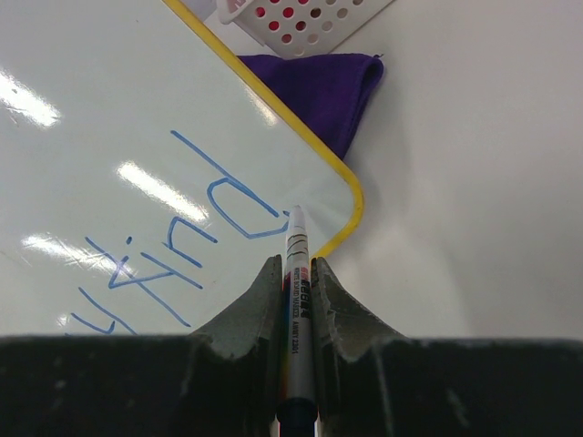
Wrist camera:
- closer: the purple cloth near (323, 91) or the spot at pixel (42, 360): the spot at pixel (42, 360)
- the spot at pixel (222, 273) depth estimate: 246 millimeters
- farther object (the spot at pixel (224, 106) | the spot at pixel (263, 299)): the spot at pixel (224, 106)
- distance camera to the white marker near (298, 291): 118 millimeters
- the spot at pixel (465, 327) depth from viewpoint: 193 millimeters
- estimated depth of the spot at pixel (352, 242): 255 millimeters
